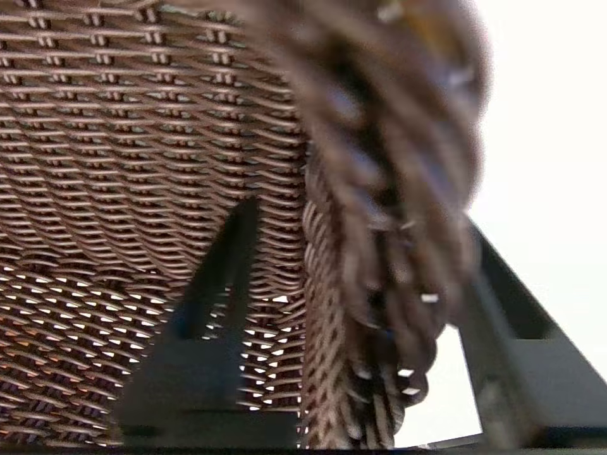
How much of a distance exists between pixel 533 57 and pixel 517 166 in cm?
5.9

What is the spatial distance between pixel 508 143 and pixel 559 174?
0.121ft

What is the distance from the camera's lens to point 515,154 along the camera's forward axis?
222 mm

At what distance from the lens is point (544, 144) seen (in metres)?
0.22

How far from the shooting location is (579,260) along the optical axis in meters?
0.25

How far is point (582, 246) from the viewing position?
0.809 ft

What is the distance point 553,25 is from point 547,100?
35 millimetres

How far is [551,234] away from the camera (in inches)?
9.77

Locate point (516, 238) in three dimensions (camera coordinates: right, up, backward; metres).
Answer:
(0.134, -0.007, -0.253)

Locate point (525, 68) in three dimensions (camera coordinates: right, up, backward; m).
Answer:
(0.108, 0.077, -0.196)

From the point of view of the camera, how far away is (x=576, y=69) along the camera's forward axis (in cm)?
19.2

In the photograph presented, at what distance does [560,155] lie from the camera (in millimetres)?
219

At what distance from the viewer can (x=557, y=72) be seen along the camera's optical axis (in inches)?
7.68

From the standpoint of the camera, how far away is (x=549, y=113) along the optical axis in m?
0.21

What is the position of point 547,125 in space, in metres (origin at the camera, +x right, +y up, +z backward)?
(0.127, 0.053, -0.211)
